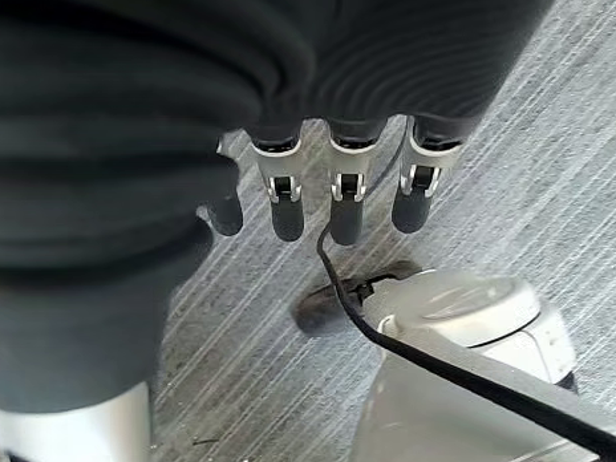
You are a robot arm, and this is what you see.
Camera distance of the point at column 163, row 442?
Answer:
About 23.7 in.
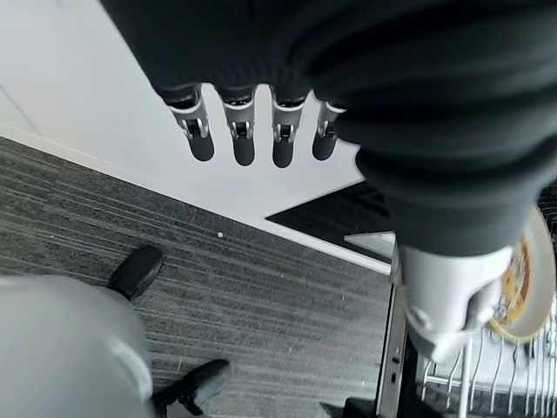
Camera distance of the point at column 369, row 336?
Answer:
About 32.3 in.
